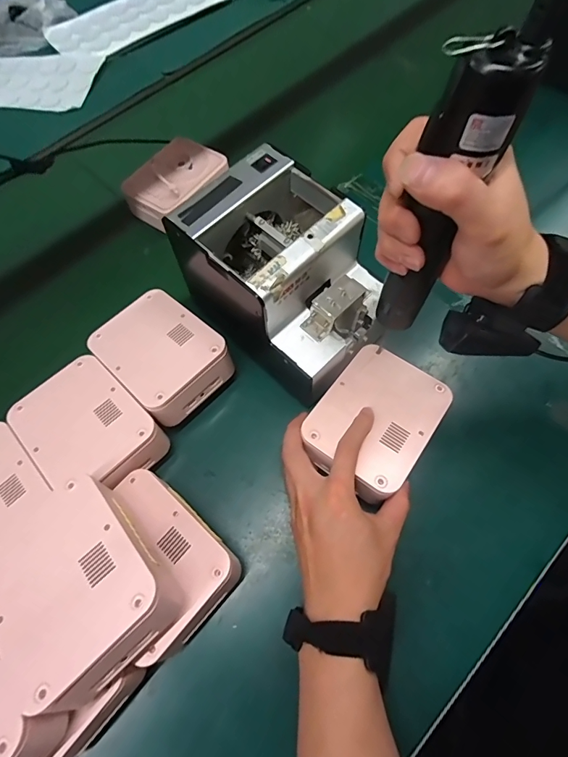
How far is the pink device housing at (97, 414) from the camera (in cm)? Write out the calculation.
Edges: (49, 377), (124, 479)
Real size: about 11.9 cm
Apparent size = sqrt((124 - 49)^2 + (479 - 377)^2) = 127 px
Focal length: about 410 px
Depth = focal length * real size / apparent size = 410 * 11.9 / 127 = 38.4 cm
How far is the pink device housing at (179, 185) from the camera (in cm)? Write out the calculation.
Edges: (134, 215), (204, 145)
Real size: about 13.6 cm
Apparent size = sqrt((204 - 134)^2 + (215 - 145)^2) = 99 px
Depth = focal length * real size / apparent size = 410 * 13.6 / 99 = 56.3 cm
